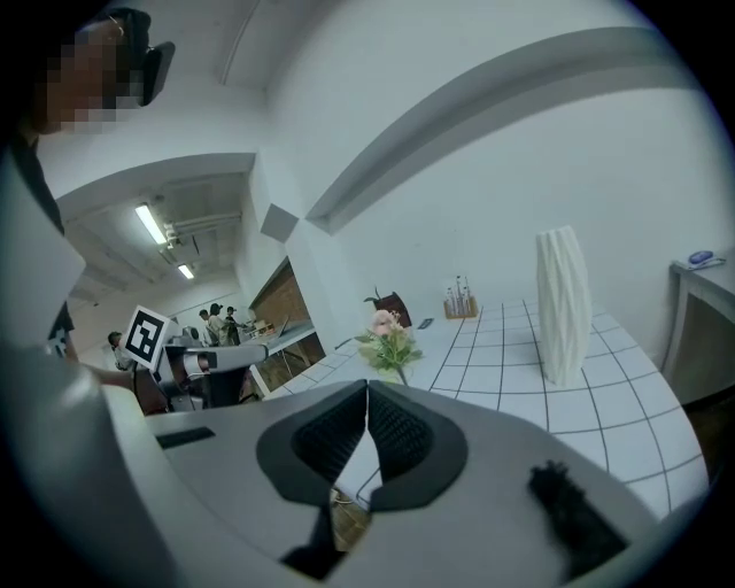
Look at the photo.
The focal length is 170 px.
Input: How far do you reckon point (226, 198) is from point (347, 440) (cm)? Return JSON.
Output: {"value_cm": 363.6}
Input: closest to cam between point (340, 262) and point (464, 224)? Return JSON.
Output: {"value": "point (464, 224)"}
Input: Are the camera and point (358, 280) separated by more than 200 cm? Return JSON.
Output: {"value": false}
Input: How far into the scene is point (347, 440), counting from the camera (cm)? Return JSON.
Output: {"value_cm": 8.2}
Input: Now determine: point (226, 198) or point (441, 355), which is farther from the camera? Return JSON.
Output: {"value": "point (226, 198)"}
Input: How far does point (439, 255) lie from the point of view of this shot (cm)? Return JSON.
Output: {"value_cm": 68.4}
